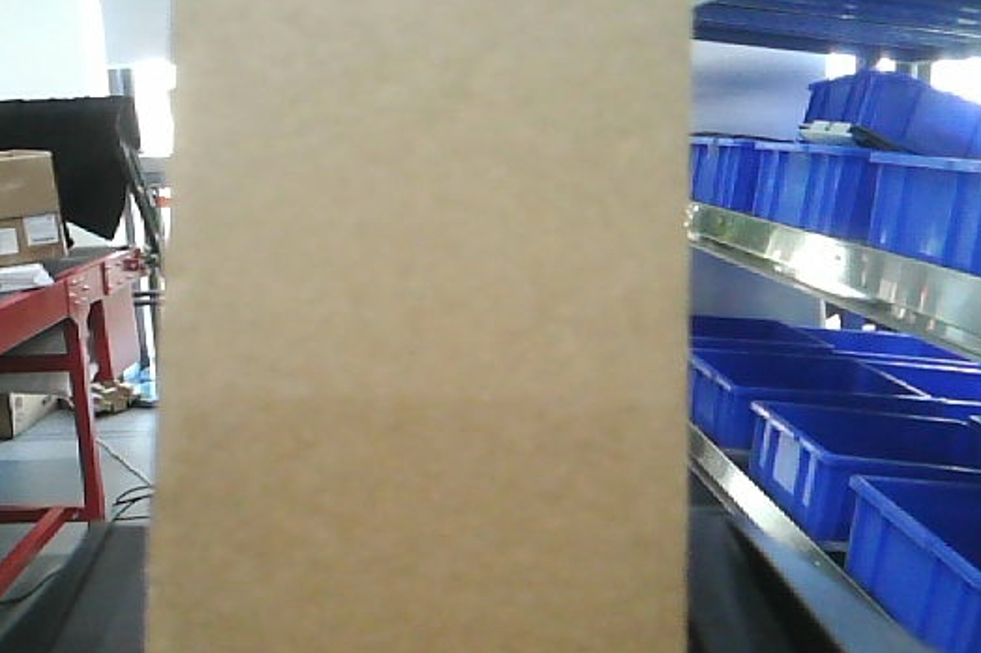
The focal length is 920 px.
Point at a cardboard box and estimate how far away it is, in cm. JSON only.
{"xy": [424, 378], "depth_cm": 7.8}
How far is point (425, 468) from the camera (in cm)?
7.9
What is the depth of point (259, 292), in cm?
7.8
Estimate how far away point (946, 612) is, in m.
1.167
